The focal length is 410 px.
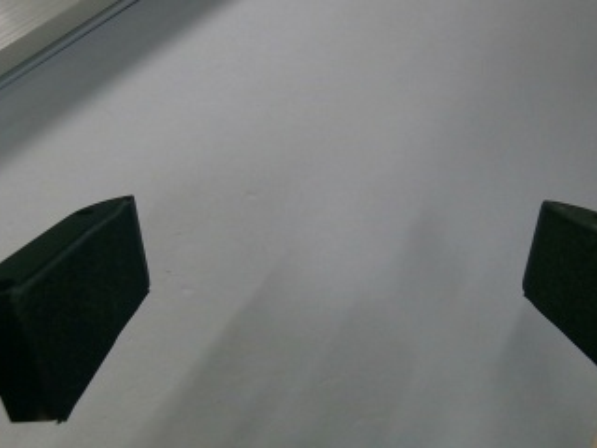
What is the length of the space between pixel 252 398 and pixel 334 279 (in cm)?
4.5

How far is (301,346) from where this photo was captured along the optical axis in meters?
0.127

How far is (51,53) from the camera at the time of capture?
7.97 inches

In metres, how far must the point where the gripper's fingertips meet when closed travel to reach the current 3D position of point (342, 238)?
0.034

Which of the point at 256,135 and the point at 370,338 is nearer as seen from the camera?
the point at 370,338

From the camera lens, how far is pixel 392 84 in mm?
181

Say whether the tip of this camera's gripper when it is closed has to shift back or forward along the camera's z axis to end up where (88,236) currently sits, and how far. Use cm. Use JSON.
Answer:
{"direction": "back", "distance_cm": 3.5}

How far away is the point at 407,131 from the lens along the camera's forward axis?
16.7cm

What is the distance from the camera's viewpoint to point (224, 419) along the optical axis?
118 mm

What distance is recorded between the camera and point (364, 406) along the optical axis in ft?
0.384

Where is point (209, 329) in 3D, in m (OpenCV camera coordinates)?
(-0.029, 0.034, 0.131)

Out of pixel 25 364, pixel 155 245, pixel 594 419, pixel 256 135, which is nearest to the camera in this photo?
pixel 25 364

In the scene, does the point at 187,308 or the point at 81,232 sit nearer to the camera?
the point at 81,232

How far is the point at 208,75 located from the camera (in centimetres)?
19.1

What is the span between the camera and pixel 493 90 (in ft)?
0.574

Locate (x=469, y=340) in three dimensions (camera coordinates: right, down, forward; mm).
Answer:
(53, 36, 124)

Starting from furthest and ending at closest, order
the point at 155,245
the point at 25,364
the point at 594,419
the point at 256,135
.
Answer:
the point at 256,135, the point at 155,245, the point at 594,419, the point at 25,364

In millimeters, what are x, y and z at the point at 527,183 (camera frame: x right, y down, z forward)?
(87, -15, 151)

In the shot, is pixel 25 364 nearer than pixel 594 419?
Yes

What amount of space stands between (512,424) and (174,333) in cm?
10.5

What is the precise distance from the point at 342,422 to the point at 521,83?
0.160m

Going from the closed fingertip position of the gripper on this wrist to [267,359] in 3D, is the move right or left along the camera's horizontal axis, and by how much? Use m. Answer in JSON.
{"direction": "left", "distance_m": 0.022}

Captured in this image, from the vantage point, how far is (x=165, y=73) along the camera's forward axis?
0.636 feet

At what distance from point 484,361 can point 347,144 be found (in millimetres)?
94

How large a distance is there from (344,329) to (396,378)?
0.069 feet

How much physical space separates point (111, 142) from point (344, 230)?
107mm

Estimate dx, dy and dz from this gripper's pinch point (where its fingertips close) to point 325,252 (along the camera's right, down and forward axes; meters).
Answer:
(-0.003, 0.008, 0.031)
